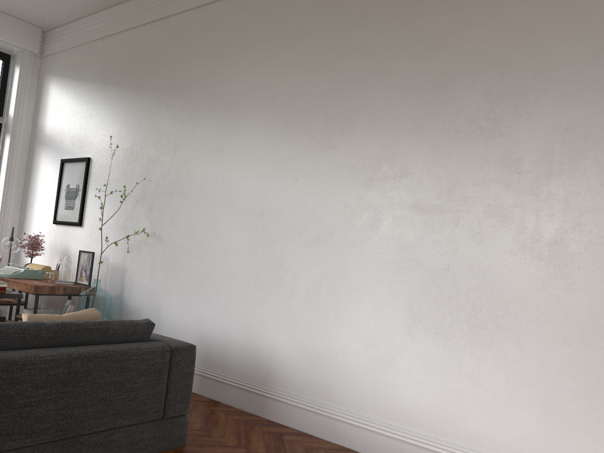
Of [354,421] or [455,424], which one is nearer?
[455,424]

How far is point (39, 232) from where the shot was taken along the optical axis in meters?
6.22

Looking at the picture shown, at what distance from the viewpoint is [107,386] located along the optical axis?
9.47 ft

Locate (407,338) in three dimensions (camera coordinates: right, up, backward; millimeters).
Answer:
(703, -671, -3474)

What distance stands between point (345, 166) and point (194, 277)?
1.82 meters

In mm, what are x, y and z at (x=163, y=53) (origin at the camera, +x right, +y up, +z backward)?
(-1455, 1927, -5479)

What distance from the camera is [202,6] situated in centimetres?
516

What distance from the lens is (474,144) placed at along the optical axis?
333 centimetres

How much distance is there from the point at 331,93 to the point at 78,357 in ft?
8.56

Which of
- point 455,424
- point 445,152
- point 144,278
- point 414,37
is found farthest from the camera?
point 144,278

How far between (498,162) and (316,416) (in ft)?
7.13

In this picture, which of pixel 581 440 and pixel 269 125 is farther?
pixel 269 125

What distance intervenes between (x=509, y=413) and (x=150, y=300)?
11.4 feet

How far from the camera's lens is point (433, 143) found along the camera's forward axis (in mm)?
3510

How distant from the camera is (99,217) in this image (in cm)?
540

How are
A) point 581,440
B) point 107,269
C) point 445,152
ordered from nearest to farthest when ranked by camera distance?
point 581,440
point 445,152
point 107,269

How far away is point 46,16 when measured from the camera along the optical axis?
6.63 meters

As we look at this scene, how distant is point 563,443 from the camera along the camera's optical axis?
2859mm

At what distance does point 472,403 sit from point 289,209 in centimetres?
197

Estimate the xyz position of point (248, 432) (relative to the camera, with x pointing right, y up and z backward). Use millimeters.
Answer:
(-380, -1387, -3724)

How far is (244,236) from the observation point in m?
4.49

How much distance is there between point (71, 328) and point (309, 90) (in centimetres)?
253

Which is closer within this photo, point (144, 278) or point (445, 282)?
point (445, 282)
